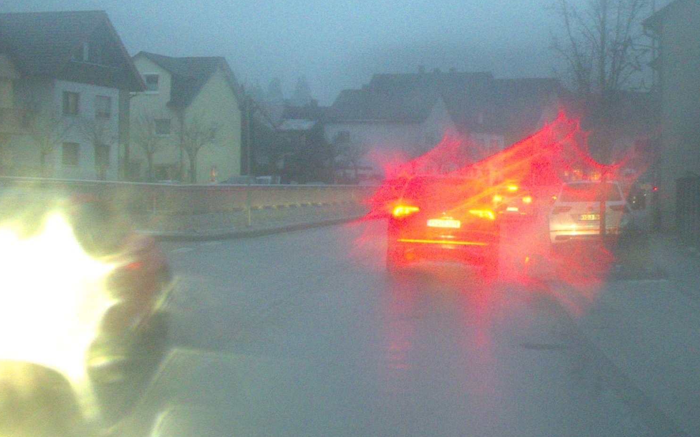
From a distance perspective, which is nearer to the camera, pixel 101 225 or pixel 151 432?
pixel 151 432

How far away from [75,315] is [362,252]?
14.2 m

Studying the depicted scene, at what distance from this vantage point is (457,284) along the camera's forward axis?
24.9 metres

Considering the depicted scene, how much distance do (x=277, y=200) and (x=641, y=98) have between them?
19.1 meters

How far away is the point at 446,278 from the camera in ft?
81.4

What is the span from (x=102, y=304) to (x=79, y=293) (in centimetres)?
44

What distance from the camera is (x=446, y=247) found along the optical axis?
2487 cm

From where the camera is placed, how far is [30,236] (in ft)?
35.2

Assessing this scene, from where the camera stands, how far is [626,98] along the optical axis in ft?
85.4

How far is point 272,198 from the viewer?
43677 mm

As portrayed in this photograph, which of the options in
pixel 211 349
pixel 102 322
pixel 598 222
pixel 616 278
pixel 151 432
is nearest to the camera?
pixel 151 432

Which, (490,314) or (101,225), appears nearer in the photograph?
(101,225)

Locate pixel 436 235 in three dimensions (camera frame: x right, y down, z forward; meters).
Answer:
(1.32, 0.26, 24.87)

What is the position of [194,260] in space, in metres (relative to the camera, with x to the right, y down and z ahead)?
(-1.34, 0.35, 13.96)

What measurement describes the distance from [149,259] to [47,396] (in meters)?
2.46

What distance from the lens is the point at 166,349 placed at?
13612mm

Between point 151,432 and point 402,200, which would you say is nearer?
point 151,432

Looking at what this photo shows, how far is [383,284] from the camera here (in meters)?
25.1

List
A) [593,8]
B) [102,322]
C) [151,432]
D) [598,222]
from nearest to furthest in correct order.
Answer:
[151,432]
[102,322]
[593,8]
[598,222]

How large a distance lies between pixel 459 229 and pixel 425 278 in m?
0.92

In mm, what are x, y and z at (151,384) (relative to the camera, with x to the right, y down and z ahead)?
(-1421, 1180, 11608)

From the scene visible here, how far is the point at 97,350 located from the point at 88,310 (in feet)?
0.98

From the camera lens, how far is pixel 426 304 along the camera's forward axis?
2487 cm
